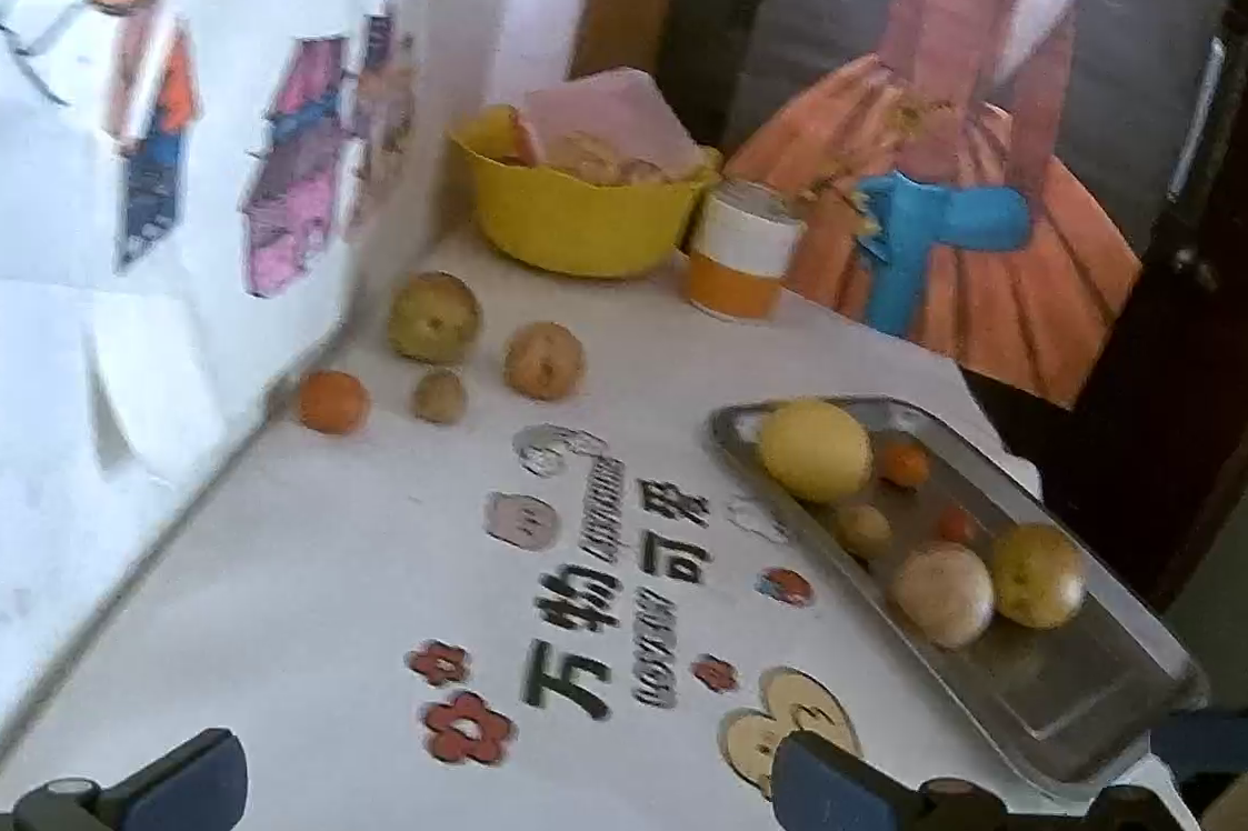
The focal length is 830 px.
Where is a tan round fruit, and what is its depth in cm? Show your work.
Position in the image: (543, 360)
Edge pixels: (504, 355), (585, 368)
Span in pixels = √((585 − 504)² + (368 − 355)²) = 82 px
True span ≈ 4.6 cm
Depth = focal length × true span / span in pixels = 830 × 4.6 / 82 = 46.6 cm
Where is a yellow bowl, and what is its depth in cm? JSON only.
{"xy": [580, 222], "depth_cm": 56.5}
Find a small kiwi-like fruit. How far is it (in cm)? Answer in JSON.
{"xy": [439, 393], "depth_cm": 41.1}
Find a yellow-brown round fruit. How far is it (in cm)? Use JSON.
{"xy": [1040, 574], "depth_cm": 34.7}
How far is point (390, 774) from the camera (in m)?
0.249
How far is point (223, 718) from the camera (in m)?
0.250
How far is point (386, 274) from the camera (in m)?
0.521
